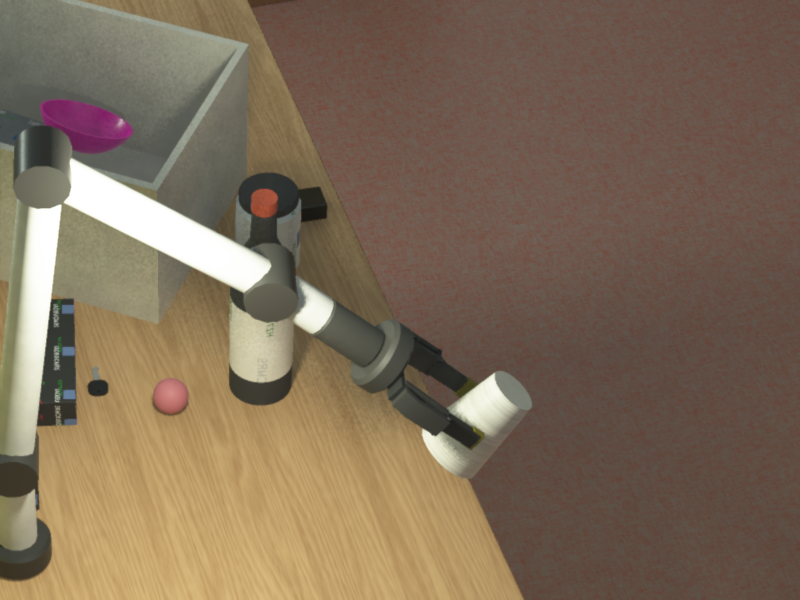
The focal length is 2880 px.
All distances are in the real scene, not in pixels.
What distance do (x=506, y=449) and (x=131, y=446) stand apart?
1.29 m

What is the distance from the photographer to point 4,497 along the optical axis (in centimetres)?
317.4

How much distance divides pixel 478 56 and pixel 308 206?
1.69m

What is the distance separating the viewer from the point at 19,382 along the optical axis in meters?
3.05

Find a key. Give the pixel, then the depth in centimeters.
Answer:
(97, 385), 347.0 centimeters

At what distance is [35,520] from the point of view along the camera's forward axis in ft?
10.59

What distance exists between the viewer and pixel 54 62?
3733mm

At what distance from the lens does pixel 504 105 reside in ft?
17.15

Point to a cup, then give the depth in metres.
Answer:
(487, 415), 3.142 metres

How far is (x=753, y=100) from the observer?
527.4 cm

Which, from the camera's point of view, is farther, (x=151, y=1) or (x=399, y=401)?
(x=151, y=1)

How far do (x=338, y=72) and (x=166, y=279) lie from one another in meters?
1.79

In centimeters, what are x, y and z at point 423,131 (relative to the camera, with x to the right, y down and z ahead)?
(4.2, -30.2, 516.4)

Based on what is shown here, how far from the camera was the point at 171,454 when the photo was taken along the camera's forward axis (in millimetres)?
3399

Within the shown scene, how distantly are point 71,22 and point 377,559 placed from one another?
85.2cm

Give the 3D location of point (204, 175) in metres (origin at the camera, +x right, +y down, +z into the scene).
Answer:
(-0.243, -0.155, 3.579)

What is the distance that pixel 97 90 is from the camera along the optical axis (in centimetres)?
374.0

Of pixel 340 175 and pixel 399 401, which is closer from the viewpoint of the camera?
pixel 399 401

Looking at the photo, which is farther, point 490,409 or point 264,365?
point 264,365
